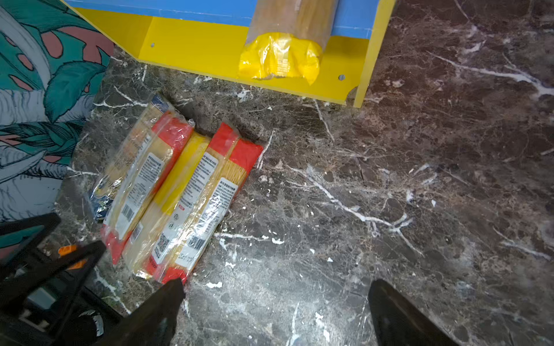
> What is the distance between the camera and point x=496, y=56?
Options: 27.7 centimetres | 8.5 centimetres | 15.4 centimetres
27.7 centimetres
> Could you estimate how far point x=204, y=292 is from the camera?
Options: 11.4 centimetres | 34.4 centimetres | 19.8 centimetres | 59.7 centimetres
34.4 centimetres
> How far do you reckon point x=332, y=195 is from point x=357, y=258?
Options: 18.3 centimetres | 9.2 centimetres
9.2 centimetres
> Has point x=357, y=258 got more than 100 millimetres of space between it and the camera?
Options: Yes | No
Yes
